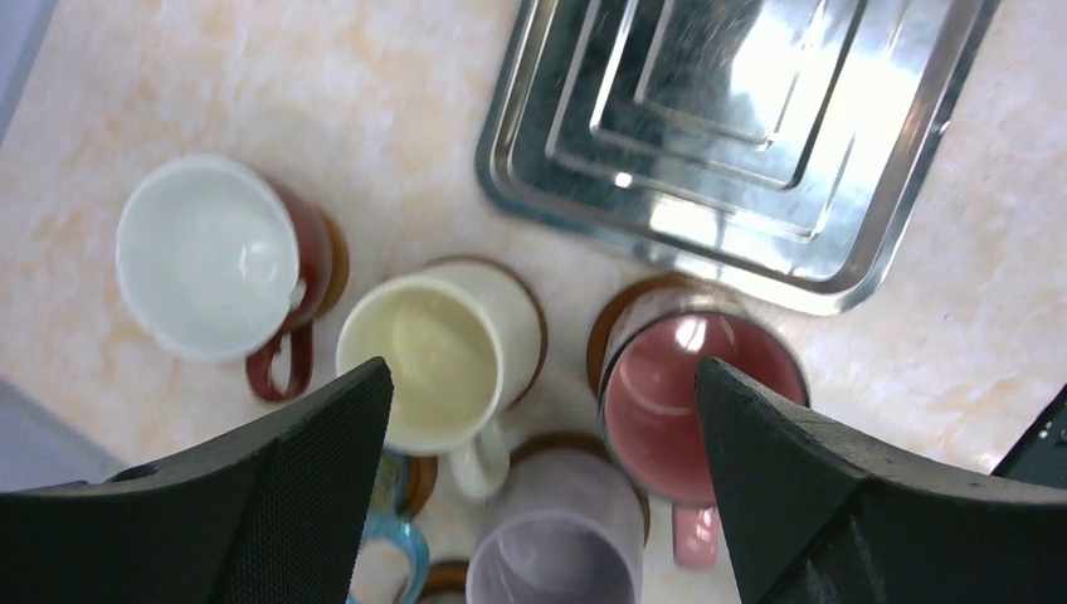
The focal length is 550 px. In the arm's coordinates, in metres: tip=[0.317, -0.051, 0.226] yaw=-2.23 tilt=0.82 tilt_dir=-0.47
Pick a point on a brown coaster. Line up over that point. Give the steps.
Brown coaster: at (579, 441)
Going straight down, the gripper lands at: (606, 309)
Gap right in the image ≈ -0.018 m
Gap up in the image ≈ -0.090 m
Image right, in the arm's axes = (cos(yaw), sin(yaw)) = (cos(-2.23), sin(-2.23)) = (-0.612, -0.790)
Image up, in the arm's axes = (-sin(yaw), cos(yaw)) = (0.790, -0.612)
Move = gap right × image right + gap up × image up = -0.018 × (-0.612, -0.790) + (-0.090) × (0.790, -0.612) = (-0.060, 0.069) m
Target = tip + move = (0.317, -0.051) + (-0.060, 0.069) = (0.257, 0.018) m
Distance to move = √((-0.060)² + 0.069²) = 0.091 m
Lined up before moving (within 0.02 m)? 0.091 ≥ 0.02, so no
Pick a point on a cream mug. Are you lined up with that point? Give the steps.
Cream mug: at (449, 302)
Going straight down, the gripper lands at: (606, 309)
Gap right in the image ≈ -0.087 m
Gap up in the image ≈ 0.007 m
Image right, in the arm's axes = (cos(yaw), sin(yaw)) = (cos(-2.23), sin(-2.23)) = (-0.612, -0.790)
Image up, in the arm's axes = (-sin(yaw), cos(yaw)) = (0.790, -0.612)
Move = gap right × image right + gap up × image up = -0.087 × (-0.612, -0.790) + 0.007 × (0.790, -0.612) = (0.059, 0.064) m
Target = tip + move = (0.317, -0.051) + (0.059, 0.064) = (0.376, 0.013) m
Distance to move = √(0.059² + 0.064²) = 0.087 m
Lined up (within 0.02 m)? 0.087 ≥ 0.02, so no
